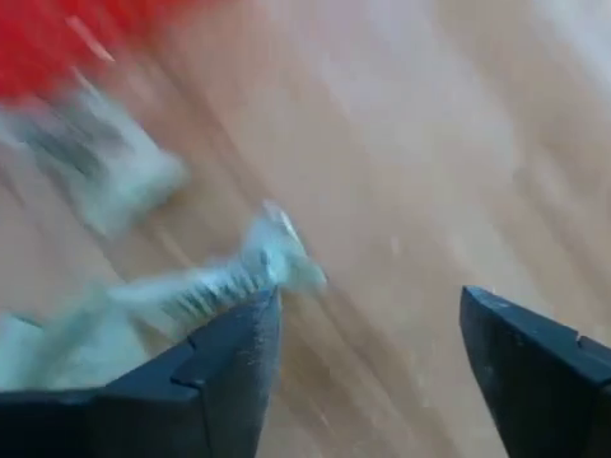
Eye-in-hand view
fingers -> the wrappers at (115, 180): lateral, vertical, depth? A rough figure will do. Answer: Move 8cm to the left, 2cm up and 3cm forward.
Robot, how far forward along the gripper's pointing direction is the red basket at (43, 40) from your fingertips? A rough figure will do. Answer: 5cm or so.
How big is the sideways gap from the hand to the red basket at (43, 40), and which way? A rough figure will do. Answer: About 11cm to the left.
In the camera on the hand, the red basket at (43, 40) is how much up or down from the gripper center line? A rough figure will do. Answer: Around 7cm up, I think.
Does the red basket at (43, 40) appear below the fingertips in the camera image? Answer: No.
